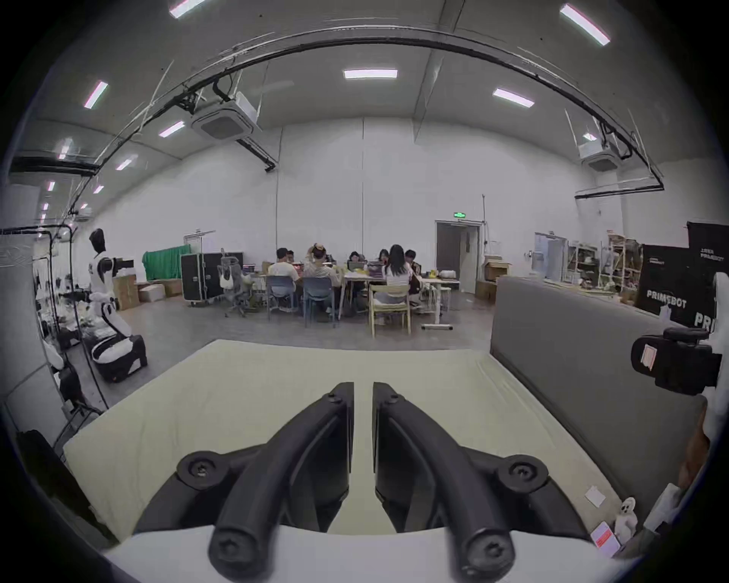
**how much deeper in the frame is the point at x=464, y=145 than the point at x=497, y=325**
Roughly 4.04 metres

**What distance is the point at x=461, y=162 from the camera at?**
Roughly 5.34 metres

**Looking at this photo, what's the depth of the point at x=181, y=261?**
Roughly 4.02 metres

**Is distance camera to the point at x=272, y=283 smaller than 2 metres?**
Nope

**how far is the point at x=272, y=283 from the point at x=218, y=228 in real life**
Roughly 4.62 metres

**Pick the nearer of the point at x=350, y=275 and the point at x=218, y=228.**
The point at x=350, y=275

